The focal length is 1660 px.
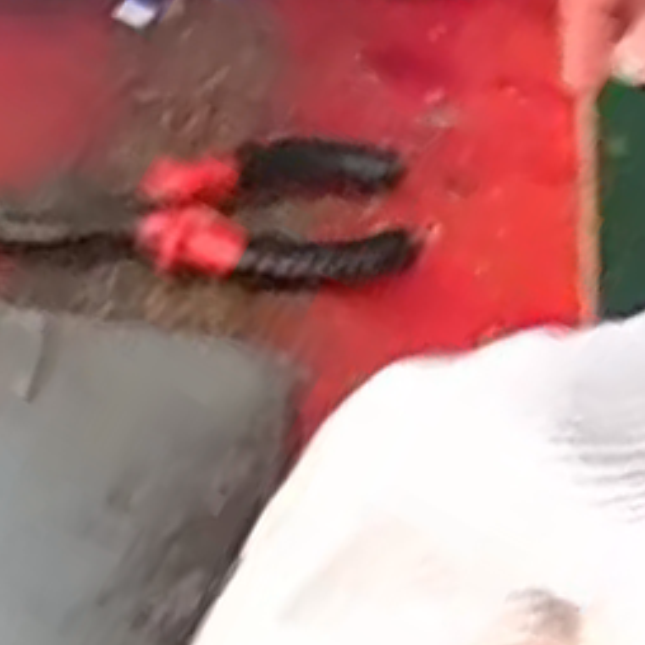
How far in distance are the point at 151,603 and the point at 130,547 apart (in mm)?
17

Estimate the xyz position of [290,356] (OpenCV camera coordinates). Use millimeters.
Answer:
(-10, 11, 539)

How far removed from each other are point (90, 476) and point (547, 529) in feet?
0.846

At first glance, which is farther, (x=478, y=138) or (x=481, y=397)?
(x=478, y=138)

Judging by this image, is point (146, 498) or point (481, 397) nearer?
point (481, 397)

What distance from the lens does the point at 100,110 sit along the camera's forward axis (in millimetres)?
583

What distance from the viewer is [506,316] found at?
56.6cm

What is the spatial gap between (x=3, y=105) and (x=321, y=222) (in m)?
0.121

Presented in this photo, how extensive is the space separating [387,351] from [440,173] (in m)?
0.084

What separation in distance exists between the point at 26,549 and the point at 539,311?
19.7cm

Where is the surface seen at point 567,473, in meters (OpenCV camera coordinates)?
(0.036, 0.022, 0.258)

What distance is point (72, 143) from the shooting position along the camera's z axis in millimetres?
578

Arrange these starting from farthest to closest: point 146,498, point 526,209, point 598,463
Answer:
point 526,209 → point 146,498 → point 598,463

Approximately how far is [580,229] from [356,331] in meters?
0.095

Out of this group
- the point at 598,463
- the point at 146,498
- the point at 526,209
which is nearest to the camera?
the point at 598,463

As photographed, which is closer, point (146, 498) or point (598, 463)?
point (598, 463)

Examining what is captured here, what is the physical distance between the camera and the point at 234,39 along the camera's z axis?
0.608m

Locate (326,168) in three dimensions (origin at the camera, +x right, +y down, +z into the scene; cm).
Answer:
(0.1, -5.3, 57.4)

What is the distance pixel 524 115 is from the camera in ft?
2.003

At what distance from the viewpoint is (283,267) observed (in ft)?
1.804

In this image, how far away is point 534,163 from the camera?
601 mm

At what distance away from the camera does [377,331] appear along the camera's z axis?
1.792 ft

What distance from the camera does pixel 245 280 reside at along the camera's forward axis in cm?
54.6
